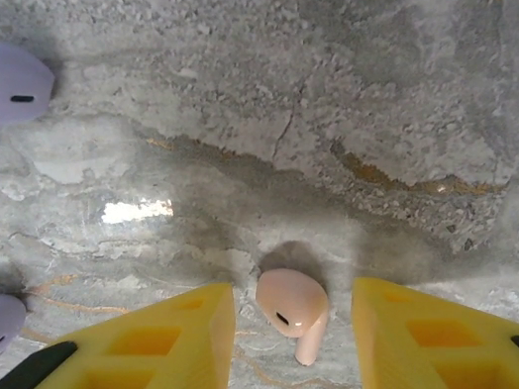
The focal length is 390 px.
Query: To slide the pink earbud located at (292, 300) horizontally in the image until it touches the lilac earbud located at (11, 82), which way does the pink earbud located at (292, 300) move, left or right?
Result: Left
Query: If a strip of tape covers one side edge of the picture far enough to hide the lilac earbud located at (11, 82) but not the pink earbud located at (292, 300), which edge is it on: left or right?
Result: Left
